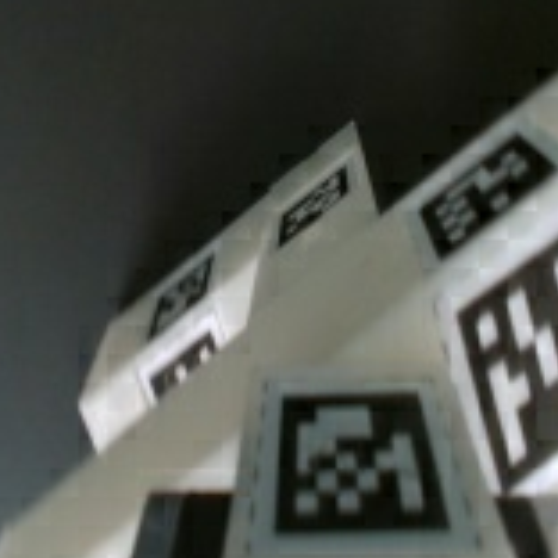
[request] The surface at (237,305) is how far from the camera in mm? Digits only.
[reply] 167
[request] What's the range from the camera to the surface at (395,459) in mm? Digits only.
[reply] 70
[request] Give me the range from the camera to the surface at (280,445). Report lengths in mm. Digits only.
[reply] 74
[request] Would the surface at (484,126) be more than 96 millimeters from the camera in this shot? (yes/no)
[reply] Yes
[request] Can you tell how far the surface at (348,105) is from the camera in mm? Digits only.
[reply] 181
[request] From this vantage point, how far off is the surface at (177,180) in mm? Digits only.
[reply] 189
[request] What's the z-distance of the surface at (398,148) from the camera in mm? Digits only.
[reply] 182
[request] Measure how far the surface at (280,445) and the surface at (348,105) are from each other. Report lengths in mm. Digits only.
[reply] 118
